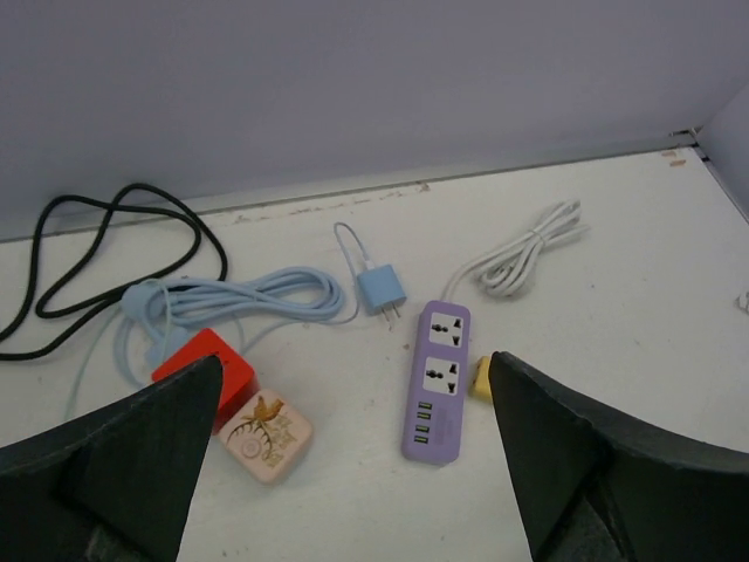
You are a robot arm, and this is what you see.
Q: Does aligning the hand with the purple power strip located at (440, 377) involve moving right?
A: yes
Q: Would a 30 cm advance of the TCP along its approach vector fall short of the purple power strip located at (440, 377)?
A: no
